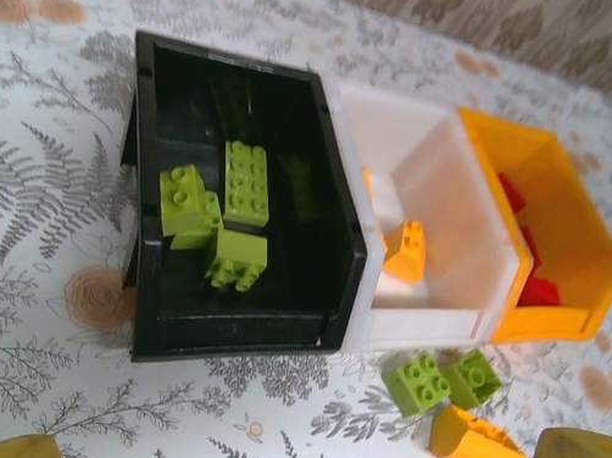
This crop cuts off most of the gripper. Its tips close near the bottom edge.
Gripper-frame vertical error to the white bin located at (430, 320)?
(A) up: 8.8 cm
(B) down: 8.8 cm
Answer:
(B)
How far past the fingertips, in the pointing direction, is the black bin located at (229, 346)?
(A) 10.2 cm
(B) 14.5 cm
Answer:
(B)
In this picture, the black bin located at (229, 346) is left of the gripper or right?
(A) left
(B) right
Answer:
(A)
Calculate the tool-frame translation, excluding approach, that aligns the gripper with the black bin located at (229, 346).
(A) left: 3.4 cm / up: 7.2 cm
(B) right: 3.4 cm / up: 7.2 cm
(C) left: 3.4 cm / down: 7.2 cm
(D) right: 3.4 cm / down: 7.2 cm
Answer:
(C)
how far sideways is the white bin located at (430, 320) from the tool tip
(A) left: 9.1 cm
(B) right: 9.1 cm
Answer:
(B)
